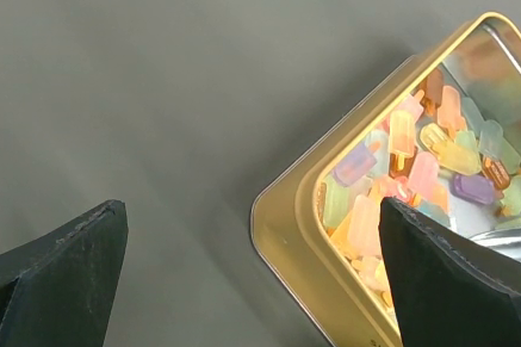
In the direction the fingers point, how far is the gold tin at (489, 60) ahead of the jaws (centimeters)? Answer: 13.8 centimeters
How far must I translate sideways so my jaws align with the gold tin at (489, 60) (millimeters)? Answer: Right by 141 millimeters
